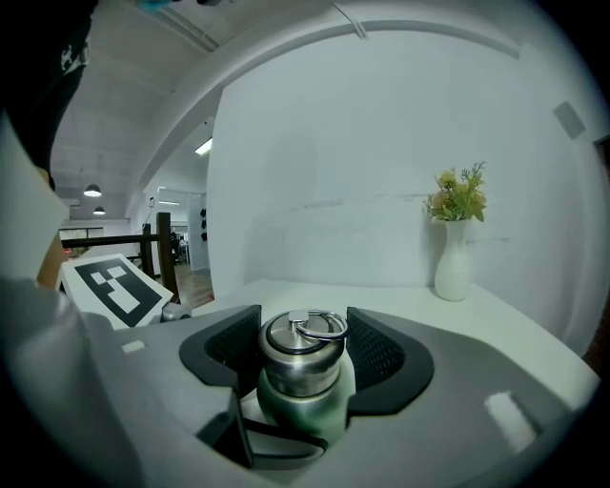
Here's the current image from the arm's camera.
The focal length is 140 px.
| distant one of the surface at [434, 302], the steel lid at [296, 360] | The surface at [434, 302]. |
| measured depth of the surface at [231, 127] | 64.9 centimeters. |
| estimated depth of the surface at [200, 159] | 287.2 centimeters. |
| distance from camera to the surface at [417, 269] | 38.1 centimeters. |
| distance camera to the surface at [427, 213] | 36.1 centimeters. |
